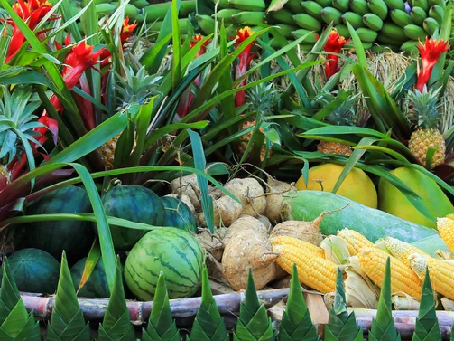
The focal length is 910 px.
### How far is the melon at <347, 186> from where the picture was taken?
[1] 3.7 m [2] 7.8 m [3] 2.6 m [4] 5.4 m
[3]

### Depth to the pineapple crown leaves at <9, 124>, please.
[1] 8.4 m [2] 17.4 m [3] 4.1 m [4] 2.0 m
[4]

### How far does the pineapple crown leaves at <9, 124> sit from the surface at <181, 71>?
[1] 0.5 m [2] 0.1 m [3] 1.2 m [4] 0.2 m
[1]

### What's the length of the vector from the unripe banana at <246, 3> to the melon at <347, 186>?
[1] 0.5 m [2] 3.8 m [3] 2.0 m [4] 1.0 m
[4]

